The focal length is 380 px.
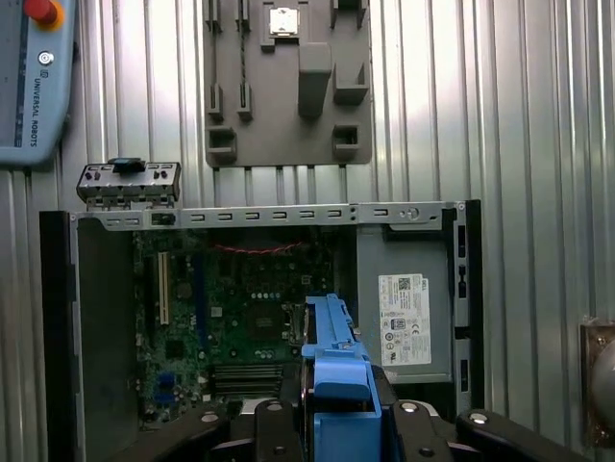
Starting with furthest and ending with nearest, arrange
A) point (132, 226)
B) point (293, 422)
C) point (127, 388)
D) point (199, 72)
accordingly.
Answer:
point (199, 72) > point (127, 388) > point (132, 226) > point (293, 422)

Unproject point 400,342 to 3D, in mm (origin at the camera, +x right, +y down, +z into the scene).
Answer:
(79, 90, 323)

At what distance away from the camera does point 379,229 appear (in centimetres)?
32.1

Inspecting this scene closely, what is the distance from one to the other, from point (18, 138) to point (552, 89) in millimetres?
657

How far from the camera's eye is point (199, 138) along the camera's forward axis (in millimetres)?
474

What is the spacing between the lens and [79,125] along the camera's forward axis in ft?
1.547

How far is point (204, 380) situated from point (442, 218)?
13.26 inches

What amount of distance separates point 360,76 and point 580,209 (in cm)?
32.8

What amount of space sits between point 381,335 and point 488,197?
0.265 m

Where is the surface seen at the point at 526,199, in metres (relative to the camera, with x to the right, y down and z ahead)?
(0.279, -0.046, 0.481)

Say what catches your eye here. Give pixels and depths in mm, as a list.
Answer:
- grey fixture plate (288, 86): 468 mm
- motherboard (239, 317): 461 mm
- grey power supply (404, 309): 323 mm
- pendant (33, 78): 436 mm

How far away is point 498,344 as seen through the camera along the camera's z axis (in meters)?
0.481

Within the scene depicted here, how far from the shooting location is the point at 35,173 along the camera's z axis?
0.470m

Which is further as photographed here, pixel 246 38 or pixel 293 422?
pixel 246 38

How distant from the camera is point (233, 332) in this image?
461mm

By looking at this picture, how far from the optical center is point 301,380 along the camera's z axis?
0.439 feet

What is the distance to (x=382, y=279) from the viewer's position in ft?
1.058

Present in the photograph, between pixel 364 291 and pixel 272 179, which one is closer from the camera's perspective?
pixel 364 291
